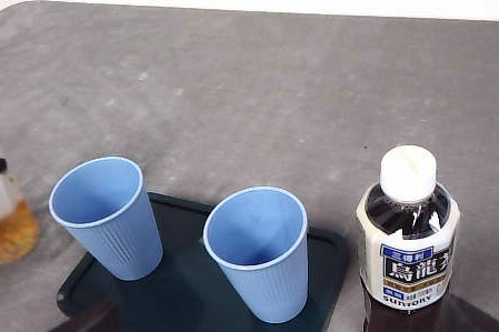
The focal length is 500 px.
Measured across, the white cap at (408, 169) comes to 3 centimeters.
In this photo, of the white cap at (408, 169) and the tray at (183, 310), the one closer to the camera is the white cap.
The direct distance between the bottle at (408, 213) and the tray at (183, 310) works out to 26 centimeters.
